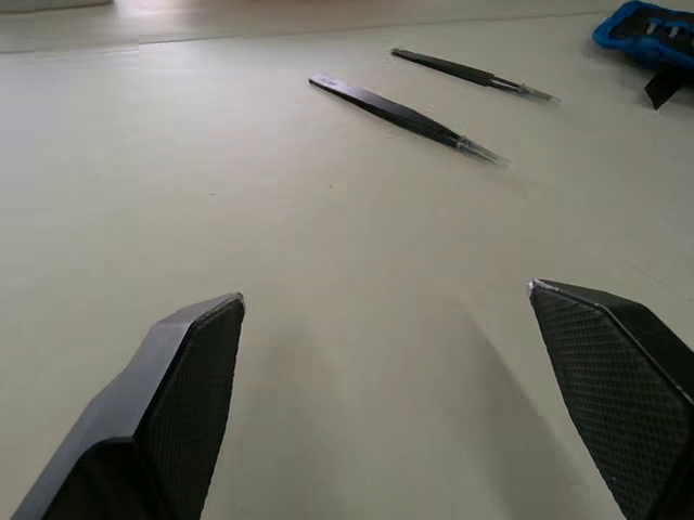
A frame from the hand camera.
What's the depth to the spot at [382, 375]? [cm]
11.9 centimeters
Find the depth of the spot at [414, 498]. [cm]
9.7 centimeters
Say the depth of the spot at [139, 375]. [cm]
6.3 centimeters
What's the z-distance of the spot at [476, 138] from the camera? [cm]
21.7 centimeters
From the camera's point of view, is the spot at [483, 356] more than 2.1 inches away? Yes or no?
yes
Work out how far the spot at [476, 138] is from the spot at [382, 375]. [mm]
147 millimeters
